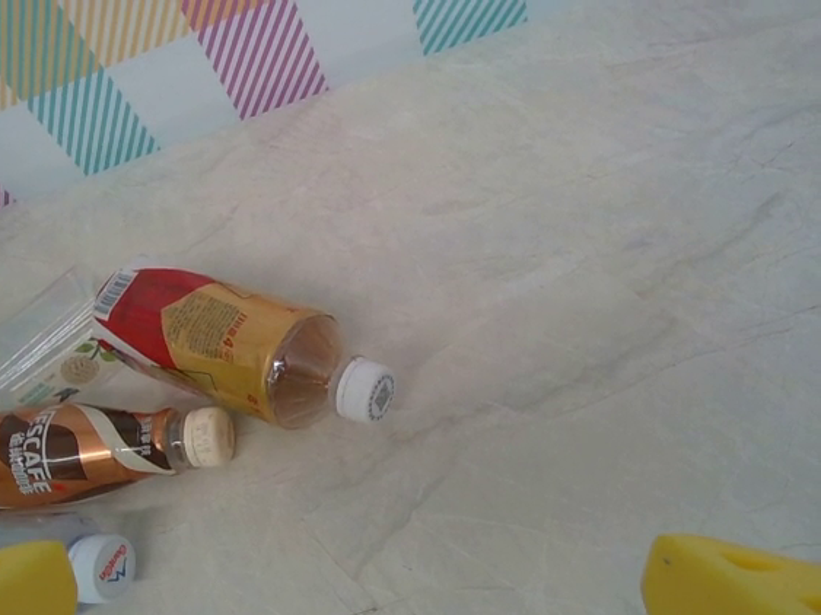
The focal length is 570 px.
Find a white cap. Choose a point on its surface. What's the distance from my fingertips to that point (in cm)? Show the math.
Where the fingertips would meet: pixel (356, 567), depth ≈ 9.3 cm
White cap: pixel (365, 386), depth ≈ 26.7 cm
Ahead = object depth - fingertip depth = 26.7 - 9.3 = 17.4 cm
Right of the fingertips ≈ 0.7 cm
Down from the fingertips ≈ -1.9 cm
Total distance = √(ahead² + right² + down²) = √(17.4² + 0.7² + (-1.9)²) = 17.5 cm
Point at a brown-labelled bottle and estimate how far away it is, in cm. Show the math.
Position in the image: (70, 452)
Edge pixels: (73, 404), (86, 499)
Span in pixels = √((86 - 73)² + (499 - 404)²) = 96 px
True span ≈ 5.3 cm
Distance = focal length × true span / span in pixels = 570 × 5.3 / 96 = 31.5 cm
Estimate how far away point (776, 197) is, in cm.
30.0
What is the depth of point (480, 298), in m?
0.329
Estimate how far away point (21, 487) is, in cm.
30.2
